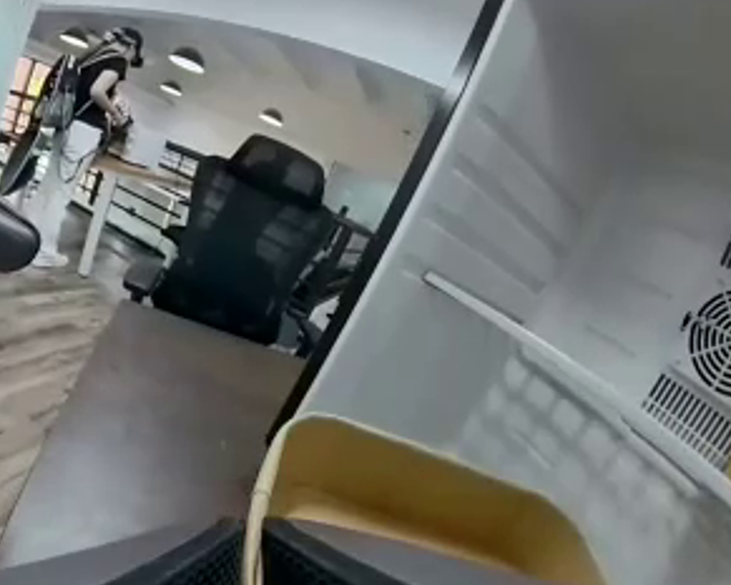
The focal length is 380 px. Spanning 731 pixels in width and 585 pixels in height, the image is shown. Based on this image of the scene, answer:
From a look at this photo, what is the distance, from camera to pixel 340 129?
3995 millimetres

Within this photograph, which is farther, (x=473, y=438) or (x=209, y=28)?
(x=209, y=28)

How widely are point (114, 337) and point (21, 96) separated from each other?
5273 millimetres

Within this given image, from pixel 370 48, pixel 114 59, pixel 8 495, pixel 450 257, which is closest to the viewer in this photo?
pixel 450 257

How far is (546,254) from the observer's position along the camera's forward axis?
1.209 feet

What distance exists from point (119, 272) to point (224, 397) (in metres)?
2.557

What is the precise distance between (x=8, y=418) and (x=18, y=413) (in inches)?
1.76

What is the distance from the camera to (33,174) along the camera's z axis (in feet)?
5.181

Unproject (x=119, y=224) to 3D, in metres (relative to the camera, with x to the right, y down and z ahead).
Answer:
(-2.370, -0.721, 3.187)

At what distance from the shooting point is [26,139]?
1.557 meters

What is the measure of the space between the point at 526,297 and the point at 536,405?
0.106 metres

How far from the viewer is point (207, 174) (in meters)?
1.192

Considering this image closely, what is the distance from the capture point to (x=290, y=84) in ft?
12.625

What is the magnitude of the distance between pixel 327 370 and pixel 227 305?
3.628 ft

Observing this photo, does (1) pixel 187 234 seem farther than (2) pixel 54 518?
Yes

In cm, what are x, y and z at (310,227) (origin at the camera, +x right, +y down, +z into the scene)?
(-19.3, -23.9, 136.7)

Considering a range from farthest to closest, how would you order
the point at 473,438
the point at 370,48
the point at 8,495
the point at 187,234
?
1. the point at 370,48
2. the point at 187,234
3. the point at 8,495
4. the point at 473,438

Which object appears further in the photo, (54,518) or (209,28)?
(209,28)

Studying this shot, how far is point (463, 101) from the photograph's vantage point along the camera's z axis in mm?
266

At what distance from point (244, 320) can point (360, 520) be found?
4.143 feet

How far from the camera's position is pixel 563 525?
0.547 feet

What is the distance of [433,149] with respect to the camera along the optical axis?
27.6 cm

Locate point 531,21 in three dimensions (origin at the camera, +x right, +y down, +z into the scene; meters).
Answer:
(0.136, -0.203, 0.263)
